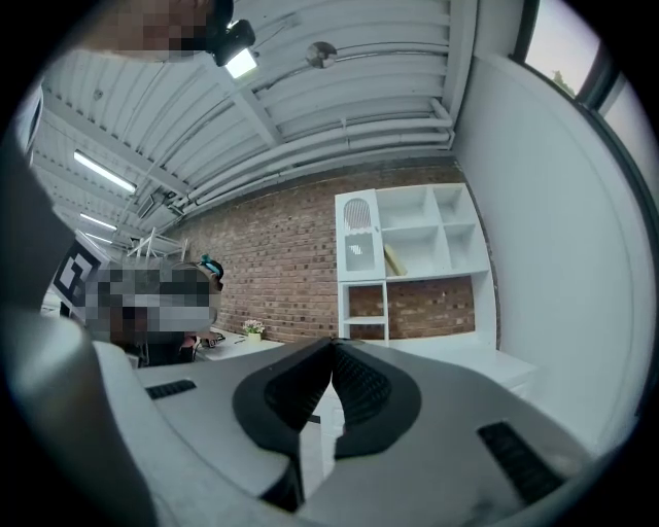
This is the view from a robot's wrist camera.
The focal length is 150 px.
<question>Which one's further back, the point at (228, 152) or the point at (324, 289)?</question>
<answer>point at (228, 152)</answer>
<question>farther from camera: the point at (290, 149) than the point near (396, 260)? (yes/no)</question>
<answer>yes</answer>
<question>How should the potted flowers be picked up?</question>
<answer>Grip the pot gently by its sides and keep it upright, without squeezing the blooms.</answer>
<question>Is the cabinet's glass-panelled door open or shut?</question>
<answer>Shut</answer>
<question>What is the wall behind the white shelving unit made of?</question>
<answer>Brick</answer>
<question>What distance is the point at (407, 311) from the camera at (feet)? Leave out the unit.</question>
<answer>3.6</answer>
